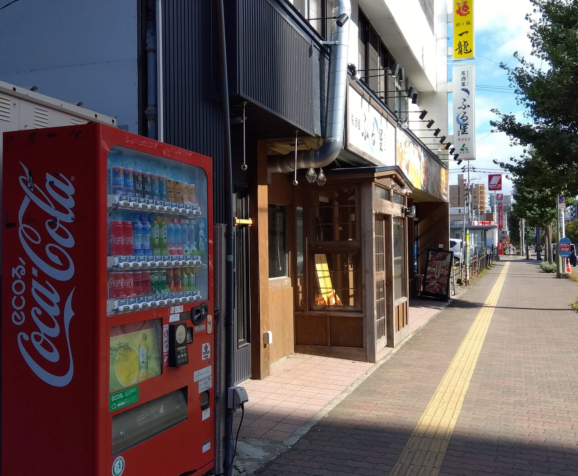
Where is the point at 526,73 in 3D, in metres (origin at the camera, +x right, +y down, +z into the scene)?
(7.34, -5.08, 16.97)

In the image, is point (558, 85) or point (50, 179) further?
point (558, 85)

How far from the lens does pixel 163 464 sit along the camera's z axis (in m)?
3.66

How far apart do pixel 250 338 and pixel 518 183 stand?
1296 cm

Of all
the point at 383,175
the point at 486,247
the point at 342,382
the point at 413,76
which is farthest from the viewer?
the point at 486,247

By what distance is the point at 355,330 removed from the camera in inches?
361

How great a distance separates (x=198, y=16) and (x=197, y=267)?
9.41 feet

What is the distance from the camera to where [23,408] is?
3.30m

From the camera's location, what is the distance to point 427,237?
20953mm

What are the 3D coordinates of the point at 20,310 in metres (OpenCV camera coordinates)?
(-1.62, 0.44, 3.32)

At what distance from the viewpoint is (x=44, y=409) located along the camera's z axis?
127 inches

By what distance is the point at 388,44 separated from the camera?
15.3 m

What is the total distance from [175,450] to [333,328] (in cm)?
574

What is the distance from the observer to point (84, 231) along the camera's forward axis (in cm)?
315

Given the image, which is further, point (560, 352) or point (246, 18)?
point (560, 352)

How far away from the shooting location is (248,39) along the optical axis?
6.07m

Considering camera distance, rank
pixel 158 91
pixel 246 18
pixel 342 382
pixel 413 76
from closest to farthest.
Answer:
pixel 158 91, pixel 246 18, pixel 342 382, pixel 413 76

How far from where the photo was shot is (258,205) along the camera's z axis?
303 inches

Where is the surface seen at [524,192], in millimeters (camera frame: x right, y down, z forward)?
(17676, -3406, 41188)

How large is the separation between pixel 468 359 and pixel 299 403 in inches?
158

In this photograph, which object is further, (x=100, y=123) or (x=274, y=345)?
(x=274, y=345)

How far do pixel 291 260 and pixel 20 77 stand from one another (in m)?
5.13

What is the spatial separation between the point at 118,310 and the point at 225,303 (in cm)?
142
